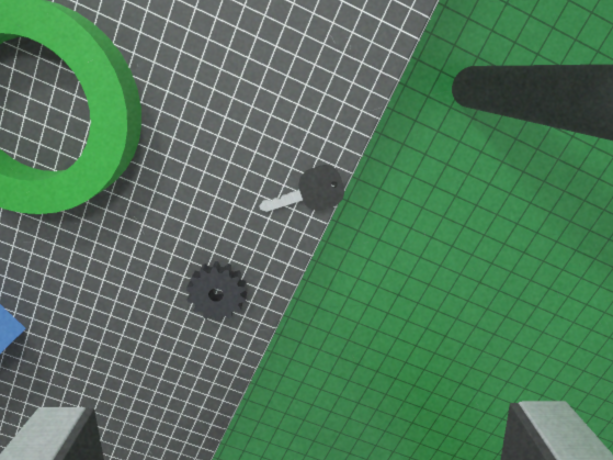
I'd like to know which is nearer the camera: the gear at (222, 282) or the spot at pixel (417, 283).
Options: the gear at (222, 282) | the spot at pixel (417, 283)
the gear at (222, 282)
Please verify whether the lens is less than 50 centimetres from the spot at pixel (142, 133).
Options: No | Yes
Yes
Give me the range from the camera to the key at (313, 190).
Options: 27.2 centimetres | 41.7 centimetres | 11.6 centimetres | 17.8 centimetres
27.2 centimetres
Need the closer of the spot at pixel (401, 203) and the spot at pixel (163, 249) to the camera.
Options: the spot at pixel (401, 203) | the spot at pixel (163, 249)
the spot at pixel (163, 249)
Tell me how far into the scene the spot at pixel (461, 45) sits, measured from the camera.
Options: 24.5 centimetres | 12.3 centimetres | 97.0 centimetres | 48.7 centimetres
97.0 centimetres
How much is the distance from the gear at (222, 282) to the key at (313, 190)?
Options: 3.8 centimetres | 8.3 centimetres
8.3 centimetres
